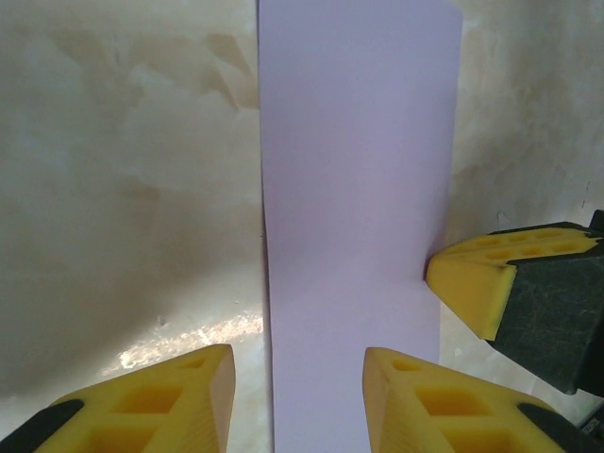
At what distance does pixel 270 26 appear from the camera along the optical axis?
11.1cm

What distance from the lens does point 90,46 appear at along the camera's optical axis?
0.285 feet

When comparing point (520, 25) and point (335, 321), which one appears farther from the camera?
point (520, 25)

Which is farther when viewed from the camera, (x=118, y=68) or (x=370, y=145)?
(x=370, y=145)

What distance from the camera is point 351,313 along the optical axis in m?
0.152

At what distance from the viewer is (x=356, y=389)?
16.1 cm

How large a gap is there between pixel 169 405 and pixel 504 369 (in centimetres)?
24.1

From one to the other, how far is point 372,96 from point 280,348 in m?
0.099

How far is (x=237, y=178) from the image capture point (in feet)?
0.373

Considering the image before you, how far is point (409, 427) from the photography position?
0.060 m

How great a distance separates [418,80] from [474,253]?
0.254 feet

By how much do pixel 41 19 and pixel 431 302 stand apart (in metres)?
0.179

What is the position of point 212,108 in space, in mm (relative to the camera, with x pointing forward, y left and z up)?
(106, 24, 35)

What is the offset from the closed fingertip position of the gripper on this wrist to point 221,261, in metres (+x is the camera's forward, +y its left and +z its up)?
(0.022, 0.024, 0.024)

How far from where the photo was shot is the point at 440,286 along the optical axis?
16.7 centimetres

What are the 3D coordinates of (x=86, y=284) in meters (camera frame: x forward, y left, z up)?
(0.095, 0.054, -0.014)

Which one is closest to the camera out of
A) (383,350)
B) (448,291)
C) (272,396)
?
(383,350)

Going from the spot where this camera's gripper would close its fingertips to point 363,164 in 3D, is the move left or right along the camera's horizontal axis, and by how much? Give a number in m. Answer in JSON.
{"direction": "right", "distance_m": 0.025}

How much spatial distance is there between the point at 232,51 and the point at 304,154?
1.52 inches

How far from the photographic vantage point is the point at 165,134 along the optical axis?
10.0cm

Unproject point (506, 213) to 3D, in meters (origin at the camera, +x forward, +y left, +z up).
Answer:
(0.209, -0.119, 0.009)

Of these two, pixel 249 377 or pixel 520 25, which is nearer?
pixel 249 377

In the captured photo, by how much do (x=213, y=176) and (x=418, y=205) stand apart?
9.6 centimetres

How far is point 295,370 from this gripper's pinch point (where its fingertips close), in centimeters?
5.0

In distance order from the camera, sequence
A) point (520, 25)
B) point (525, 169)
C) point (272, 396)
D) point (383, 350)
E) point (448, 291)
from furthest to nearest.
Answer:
point (525, 169)
point (520, 25)
point (448, 291)
point (272, 396)
point (383, 350)

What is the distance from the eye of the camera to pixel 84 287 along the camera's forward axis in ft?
0.311

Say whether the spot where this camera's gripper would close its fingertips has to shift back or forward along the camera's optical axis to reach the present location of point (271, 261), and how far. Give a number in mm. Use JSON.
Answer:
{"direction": "forward", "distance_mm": 32}
